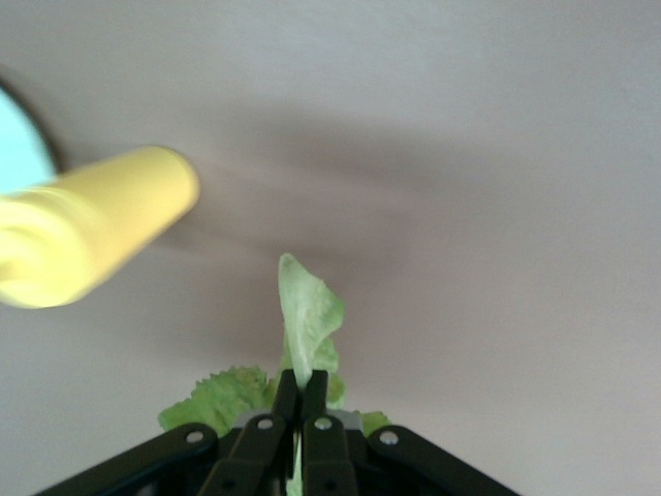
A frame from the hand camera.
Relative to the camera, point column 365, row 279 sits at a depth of 38.8 centimetres.
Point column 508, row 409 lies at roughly 45.2 centimetres from the camera.
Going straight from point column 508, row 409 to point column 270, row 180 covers 36.7 centimetres.
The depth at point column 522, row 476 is 49.8 centimetres.
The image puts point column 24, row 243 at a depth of 19.4 centimetres.
